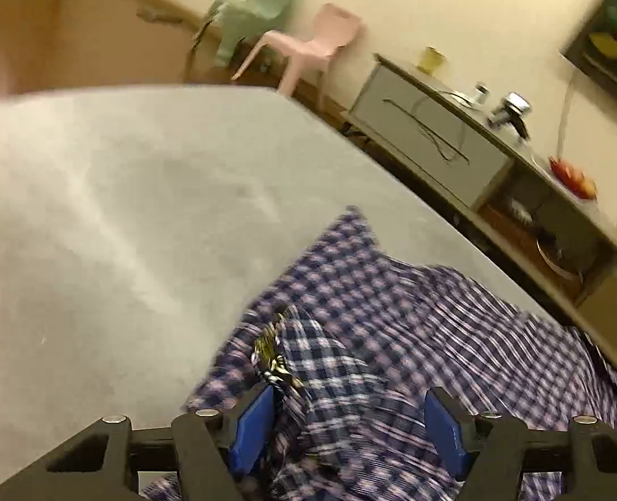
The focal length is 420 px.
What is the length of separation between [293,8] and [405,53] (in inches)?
25.66

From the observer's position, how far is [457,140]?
51.57 inches

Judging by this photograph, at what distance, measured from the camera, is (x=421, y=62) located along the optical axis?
5.146 ft

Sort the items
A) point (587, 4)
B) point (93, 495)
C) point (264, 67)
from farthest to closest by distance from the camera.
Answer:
point (264, 67) → point (587, 4) → point (93, 495)

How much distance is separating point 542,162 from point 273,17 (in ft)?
4.408

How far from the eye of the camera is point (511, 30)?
4.396 feet

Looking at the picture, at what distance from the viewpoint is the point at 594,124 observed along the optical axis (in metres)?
1.251

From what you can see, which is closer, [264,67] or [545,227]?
[545,227]

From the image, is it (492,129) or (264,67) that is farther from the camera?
(264,67)

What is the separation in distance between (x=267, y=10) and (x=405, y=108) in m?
0.944

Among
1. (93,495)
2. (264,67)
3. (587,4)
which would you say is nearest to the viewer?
(93,495)

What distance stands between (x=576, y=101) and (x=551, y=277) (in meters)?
0.681

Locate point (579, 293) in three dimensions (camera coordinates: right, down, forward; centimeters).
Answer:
(90.8, 12.4, 120.8)

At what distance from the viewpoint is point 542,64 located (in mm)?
1307

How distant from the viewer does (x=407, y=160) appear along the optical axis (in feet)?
4.693

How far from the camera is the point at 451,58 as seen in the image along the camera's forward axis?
1.517 metres

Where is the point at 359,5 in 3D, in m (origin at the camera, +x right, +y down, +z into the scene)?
(0.194, -1.113, 1.674)

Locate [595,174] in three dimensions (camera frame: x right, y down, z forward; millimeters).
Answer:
(1050, -317, 1297)

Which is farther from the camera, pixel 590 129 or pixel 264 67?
pixel 264 67

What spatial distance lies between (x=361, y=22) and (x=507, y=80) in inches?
26.90

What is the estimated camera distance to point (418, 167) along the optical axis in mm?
1416

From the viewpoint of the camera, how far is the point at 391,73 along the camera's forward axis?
4.535ft

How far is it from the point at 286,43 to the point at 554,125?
1105mm
